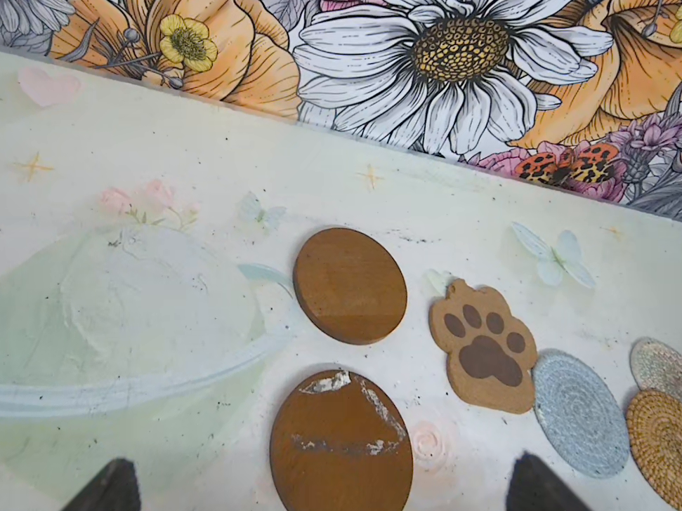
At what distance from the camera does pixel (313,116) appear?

Close to 22.1 inches.

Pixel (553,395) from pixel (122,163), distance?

My estimate is 17.8 inches.

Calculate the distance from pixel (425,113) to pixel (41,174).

Straight line: 16.2 inches.

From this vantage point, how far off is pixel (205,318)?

Roughly 14.7 inches.

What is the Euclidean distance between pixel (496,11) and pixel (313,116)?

approx 8.8 inches

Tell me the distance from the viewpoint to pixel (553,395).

18.6 inches.

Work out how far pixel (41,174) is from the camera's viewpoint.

Roughly 15.1 inches from the viewpoint.

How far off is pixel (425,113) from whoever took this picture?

Around 22.6 inches.

